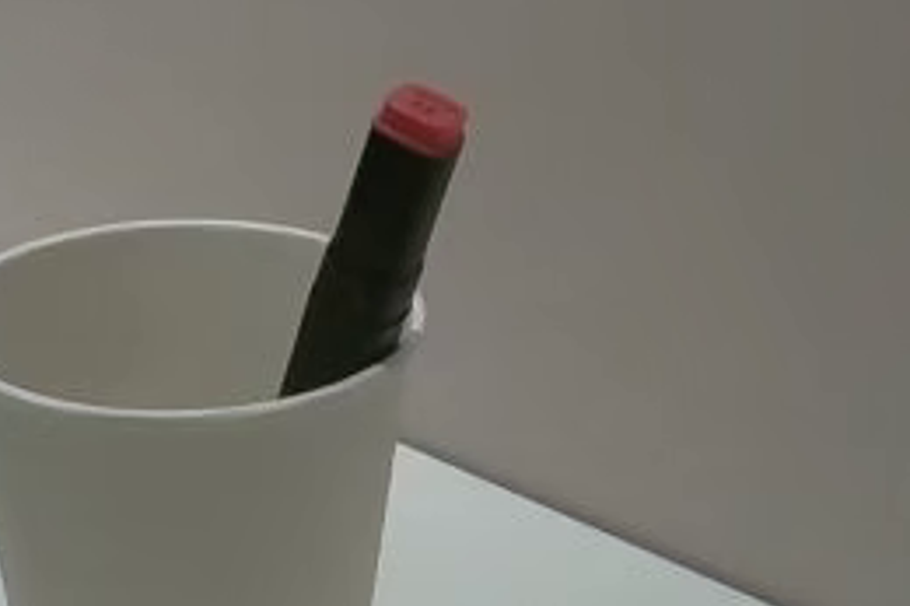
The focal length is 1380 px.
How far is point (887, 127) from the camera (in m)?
0.291
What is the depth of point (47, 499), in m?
0.225
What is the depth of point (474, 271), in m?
0.391
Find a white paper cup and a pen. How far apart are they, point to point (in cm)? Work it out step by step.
White paper cup: at (183, 520), depth ~ 22.5 cm
Pen: at (372, 264), depth ~ 22.2 cm
Gap in the image plane ~ 5.2 cm
Depth gap = 22.5 - 22.2 = 0.3 cm
Distance = sqrt(gap in the image plane**2 + depth gap**2) = sqrt(5.2**2 + 0.3**2) = 5.2 cm
